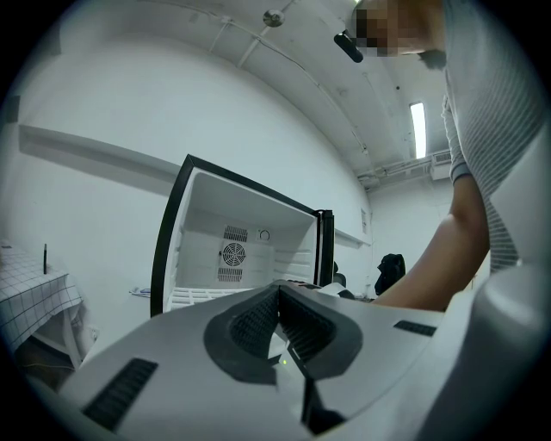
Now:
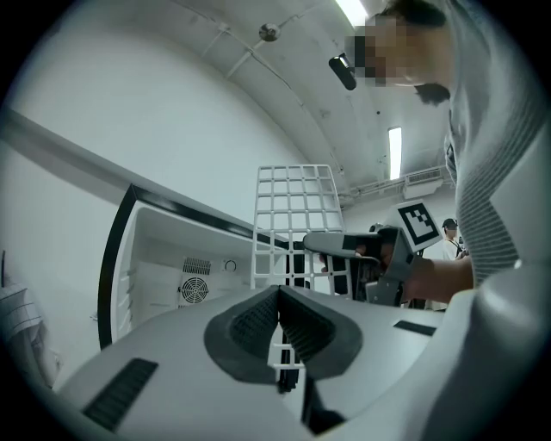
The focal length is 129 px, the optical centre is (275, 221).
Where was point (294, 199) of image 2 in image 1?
[319, 180]
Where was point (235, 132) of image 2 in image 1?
[255, 118]
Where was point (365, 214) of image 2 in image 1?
[392, 196]
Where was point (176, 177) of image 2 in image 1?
hidden
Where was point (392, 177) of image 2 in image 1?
[418, 156]
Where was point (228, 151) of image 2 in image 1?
[251, 136]
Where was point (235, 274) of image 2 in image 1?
[268, 242]
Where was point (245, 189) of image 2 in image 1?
[270, 171]
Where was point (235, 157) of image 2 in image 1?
[258, 141]
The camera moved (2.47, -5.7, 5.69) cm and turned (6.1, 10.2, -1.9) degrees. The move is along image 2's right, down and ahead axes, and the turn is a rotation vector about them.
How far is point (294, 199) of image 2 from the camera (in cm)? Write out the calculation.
In image 1: (319, 180)
Lens distortion: small
Without the rotation = (319, 180) rotated by (-6.1, -10.2, 1.9) degrees = (295, 197)
Disparity in y = 197 - 199 = -2 px, too small to triangulate
Depth: about 164.3 cm
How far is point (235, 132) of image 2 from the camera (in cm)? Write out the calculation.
In image 1: (255, 118)
Lens distortion: too large to triangulate
Depth: about 106.8 cm
